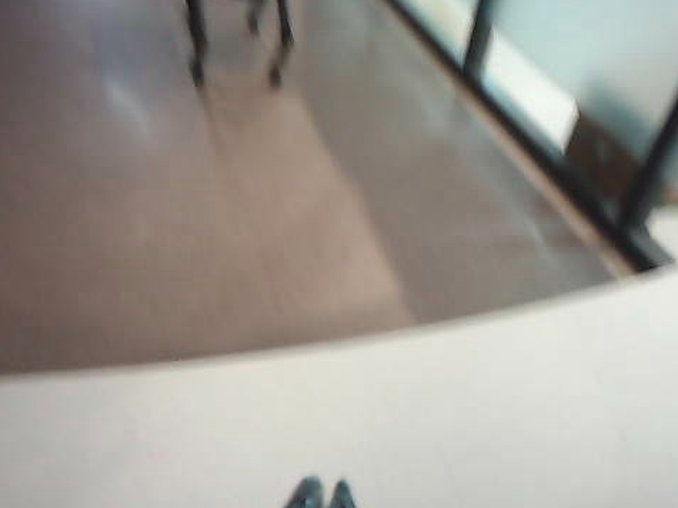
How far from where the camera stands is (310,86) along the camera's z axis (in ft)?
8.116

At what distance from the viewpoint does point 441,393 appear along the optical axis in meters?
0.448

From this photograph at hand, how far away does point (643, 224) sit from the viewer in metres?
1.842

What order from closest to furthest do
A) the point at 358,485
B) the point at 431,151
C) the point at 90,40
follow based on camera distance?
1. the point at 358,485
2. the point at 431,151
3. the point at 90,40

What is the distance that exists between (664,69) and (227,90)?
1.448 meters

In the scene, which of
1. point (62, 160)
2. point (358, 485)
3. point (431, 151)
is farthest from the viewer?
point (431, 151)

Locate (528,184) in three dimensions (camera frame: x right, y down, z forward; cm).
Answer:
(63.7, -23.3, 213.4)

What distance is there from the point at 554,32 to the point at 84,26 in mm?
1783

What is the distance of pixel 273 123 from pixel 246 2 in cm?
105.0

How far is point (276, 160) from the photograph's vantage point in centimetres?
207.1

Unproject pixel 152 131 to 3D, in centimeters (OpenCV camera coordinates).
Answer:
(-59.0, -38.8, 211.0)

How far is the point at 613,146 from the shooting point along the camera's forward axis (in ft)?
6.227

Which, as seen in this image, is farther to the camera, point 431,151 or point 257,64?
point 257,64

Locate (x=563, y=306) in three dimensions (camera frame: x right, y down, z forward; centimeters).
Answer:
(18.9, 4.4, 53.5)

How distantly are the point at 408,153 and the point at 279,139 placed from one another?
0.438 metres

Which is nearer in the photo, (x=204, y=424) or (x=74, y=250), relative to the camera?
(x=204, y=424)

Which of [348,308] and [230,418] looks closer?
[230,418]

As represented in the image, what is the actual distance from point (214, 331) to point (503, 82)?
152.6 cm

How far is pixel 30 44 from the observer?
8.014 feet

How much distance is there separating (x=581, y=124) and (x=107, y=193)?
4.736 ft

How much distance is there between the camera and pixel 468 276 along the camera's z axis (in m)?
1.751

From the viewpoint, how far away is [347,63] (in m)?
2.675

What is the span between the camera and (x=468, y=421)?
0.432 meters
